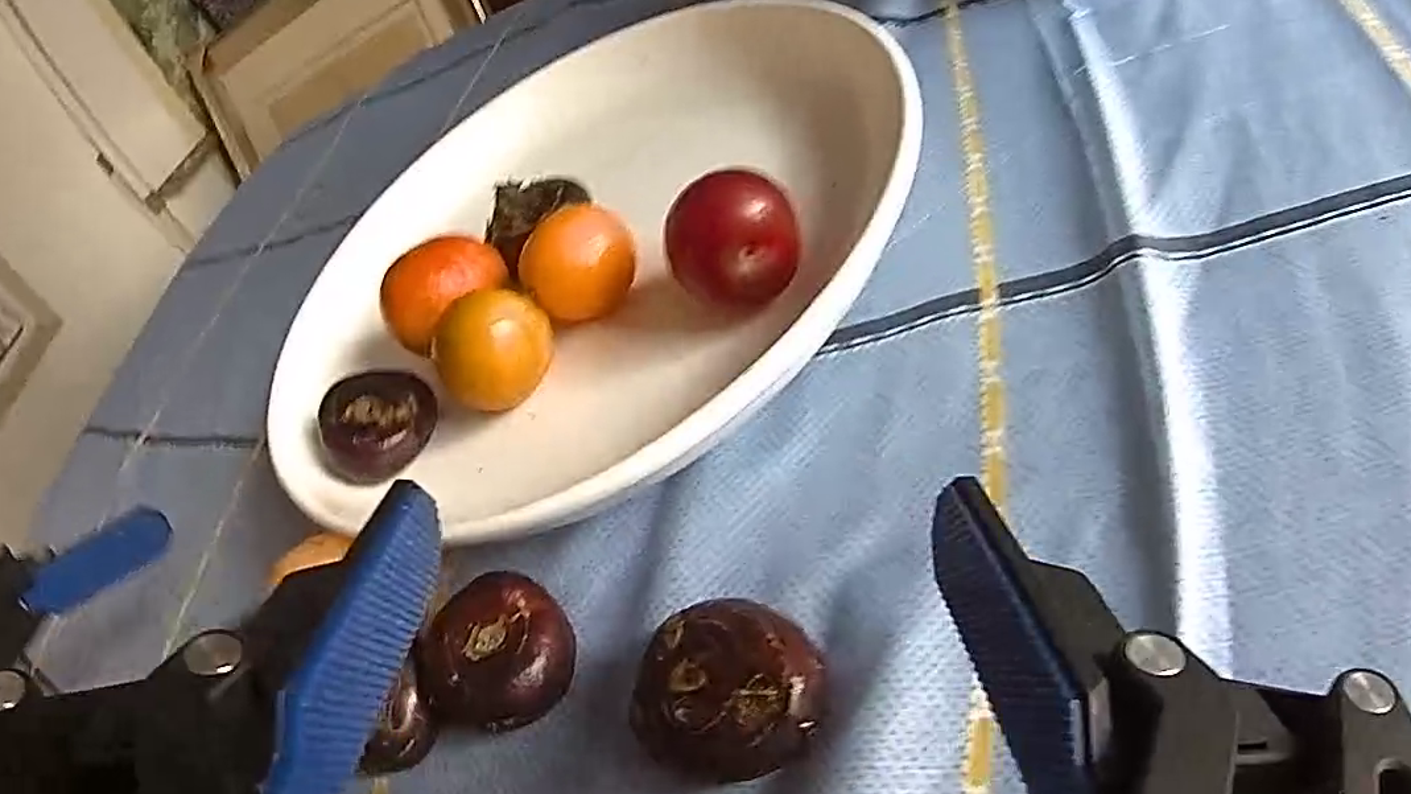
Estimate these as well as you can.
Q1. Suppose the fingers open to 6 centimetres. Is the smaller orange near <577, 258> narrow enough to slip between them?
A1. yes

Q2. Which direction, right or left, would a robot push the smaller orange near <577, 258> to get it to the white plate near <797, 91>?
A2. right

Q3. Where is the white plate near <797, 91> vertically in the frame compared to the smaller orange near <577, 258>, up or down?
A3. up

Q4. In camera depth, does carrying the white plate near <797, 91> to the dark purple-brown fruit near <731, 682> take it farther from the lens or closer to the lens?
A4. closer

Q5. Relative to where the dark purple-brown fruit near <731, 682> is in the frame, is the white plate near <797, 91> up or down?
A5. up

